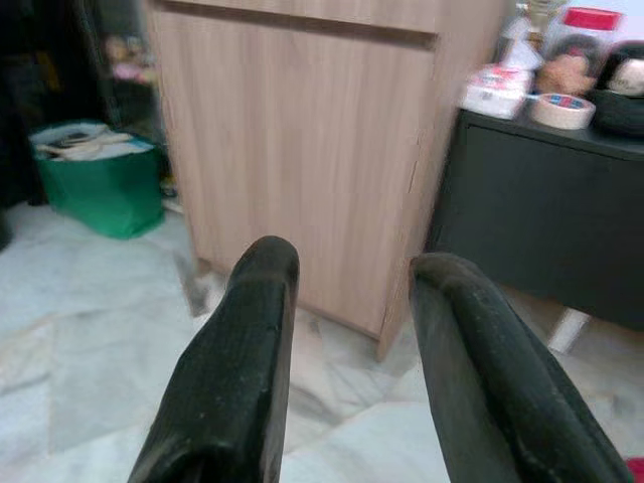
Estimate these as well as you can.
- What's the as-the-crow-flies distance from point (x=443, y=242) to point (x=520, y=15)?
A. 11 in
B. 21 in
- B
- How much distance separates the camera from point (x=344, y=47)?
A. 24 in
B. 44 in
C. 82 in
- A
- How far off is point (x=403, y=439) from whoever took this picture?
A. 32 in
B. 137 in
C. 66 in
- A
- Would you say point (x=166, y=69) sits under 60 in away from the camera?
A. Yes
B. No
- A
